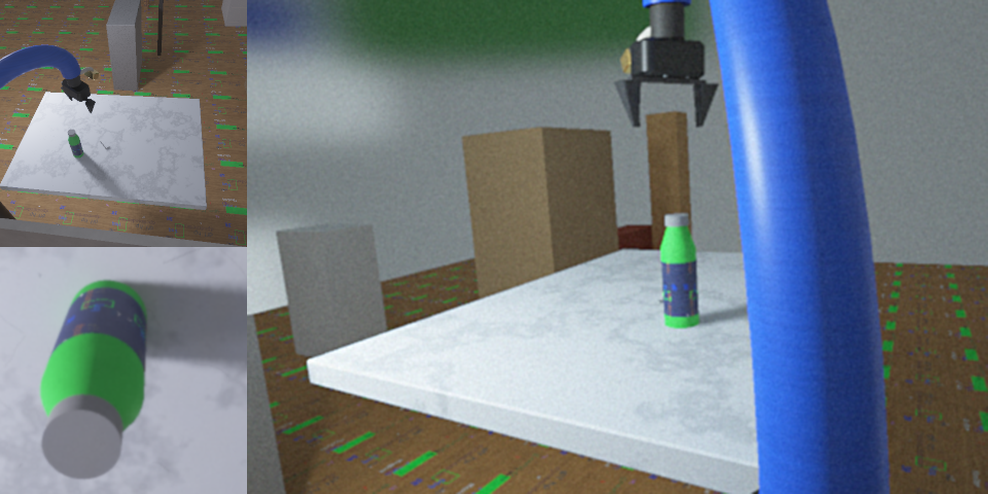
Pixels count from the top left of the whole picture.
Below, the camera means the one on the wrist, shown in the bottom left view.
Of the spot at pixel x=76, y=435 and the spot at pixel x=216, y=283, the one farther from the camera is the spot at pixel x=216, y=283.
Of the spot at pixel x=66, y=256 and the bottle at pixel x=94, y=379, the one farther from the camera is the spot at pixel x=66, y=256.
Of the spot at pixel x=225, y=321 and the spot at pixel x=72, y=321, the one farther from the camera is the spot at pixel x=225, y=321.
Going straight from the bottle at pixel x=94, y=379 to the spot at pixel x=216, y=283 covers 13.4 centimeters.
